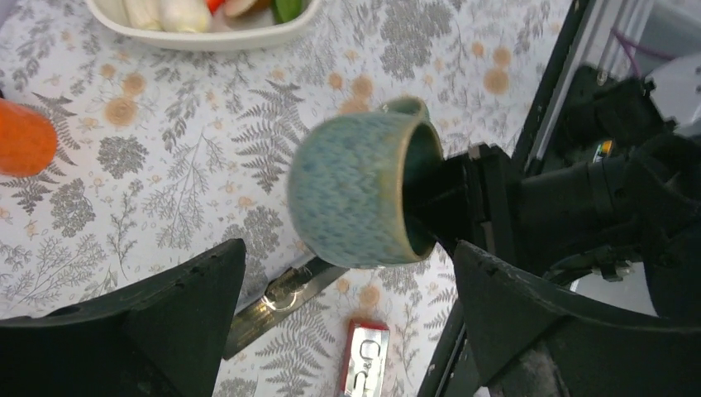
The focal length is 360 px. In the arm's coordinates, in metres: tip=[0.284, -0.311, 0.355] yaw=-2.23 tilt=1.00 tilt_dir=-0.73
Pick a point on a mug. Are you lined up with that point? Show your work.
Mug: pixel (355, 198)
Going straight down, the gripper lands at: (335, 246)
Error right in the picture ≈ 0.009 m
Error up in the picture ≈ 0.027 m
Picture right, in the arm's axes = (cos(yaw), sin(yaw)) = (cos(-2.23), sin(-2.23)) = (-0.612, -0.790)
Picture up, in the arm's axes = (-sin(yaw), cos(yaw)) = (0.790, -0.612)
Move = error right * picture right + error up * picture up = 0.009 * (-0.612, -0.790) + 0.027 * (0.790, -0.612) = (0.016, -0.024) m
New position = tip + move = (0.284, -0.311) + (0.016, -0.024) = (0.300, -0.335) m
Distance to move = sqrt(0.016^2 + (-0.024)^2) = 0.029 m
Lined up (within 0.02 m)? 0.029 >= 0.02, so no
